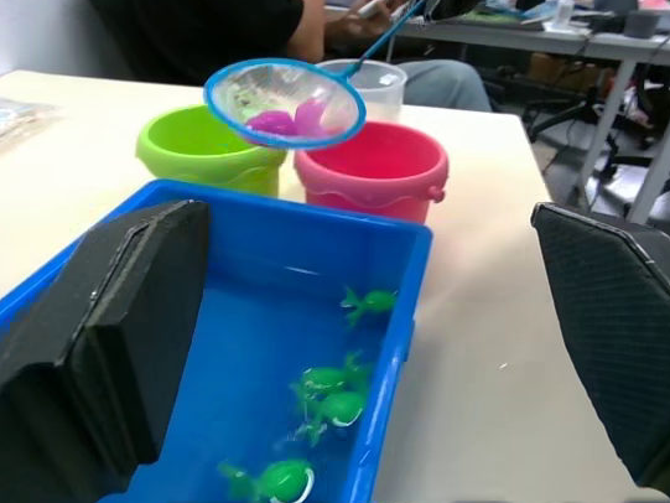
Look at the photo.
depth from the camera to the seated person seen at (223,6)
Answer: That's 897 mm.
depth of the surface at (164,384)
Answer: That's 72 mm.
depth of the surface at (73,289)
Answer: That's 61 mm.
